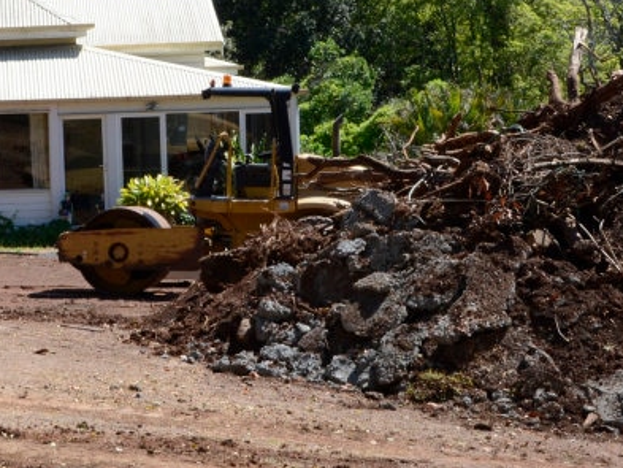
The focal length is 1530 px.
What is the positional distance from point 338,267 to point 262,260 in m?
1.58

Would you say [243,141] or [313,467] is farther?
[243,141]

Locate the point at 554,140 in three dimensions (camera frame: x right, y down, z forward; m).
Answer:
(2.29, -0.89, 14.80)

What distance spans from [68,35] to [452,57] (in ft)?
50.5

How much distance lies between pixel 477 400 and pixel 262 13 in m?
36.7

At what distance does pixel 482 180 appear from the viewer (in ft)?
47.8

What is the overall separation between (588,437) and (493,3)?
30.5m

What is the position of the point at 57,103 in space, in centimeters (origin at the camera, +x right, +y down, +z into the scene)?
(-475, -244, 2837)

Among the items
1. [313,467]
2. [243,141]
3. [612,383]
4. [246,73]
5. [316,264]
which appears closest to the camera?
[313,467]

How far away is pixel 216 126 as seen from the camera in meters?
29.1

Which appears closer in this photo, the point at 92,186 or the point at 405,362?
the point at 405,362

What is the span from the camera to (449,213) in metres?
14.6

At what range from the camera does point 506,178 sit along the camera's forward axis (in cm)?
1448

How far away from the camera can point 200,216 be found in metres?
19.1

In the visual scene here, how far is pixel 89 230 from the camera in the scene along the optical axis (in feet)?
64.0

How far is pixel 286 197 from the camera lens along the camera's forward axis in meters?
18.3

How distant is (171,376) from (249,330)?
1202mm

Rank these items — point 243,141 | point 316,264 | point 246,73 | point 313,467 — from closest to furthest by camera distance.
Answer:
point 313,467, point 316,264, point 243,141, point 246,73

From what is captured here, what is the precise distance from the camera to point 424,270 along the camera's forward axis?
45.3 feet

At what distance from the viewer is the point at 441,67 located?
146ft

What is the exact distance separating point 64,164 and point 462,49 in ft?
52.7

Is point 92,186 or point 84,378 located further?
point 92,186

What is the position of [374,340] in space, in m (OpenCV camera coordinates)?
(0.56, 0.94, 13.74)
